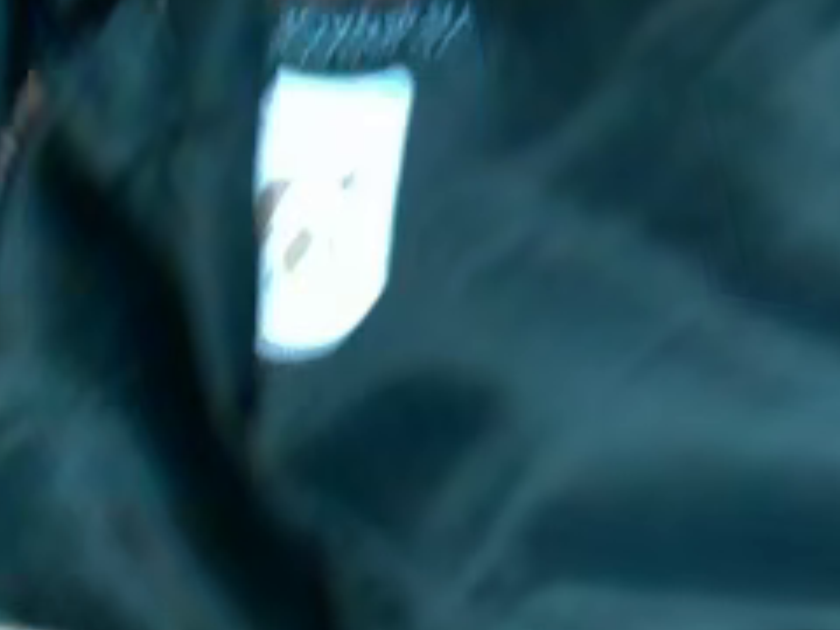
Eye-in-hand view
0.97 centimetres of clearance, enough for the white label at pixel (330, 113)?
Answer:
No
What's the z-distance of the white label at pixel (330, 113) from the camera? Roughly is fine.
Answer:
Its depth is about 16 centimetres.
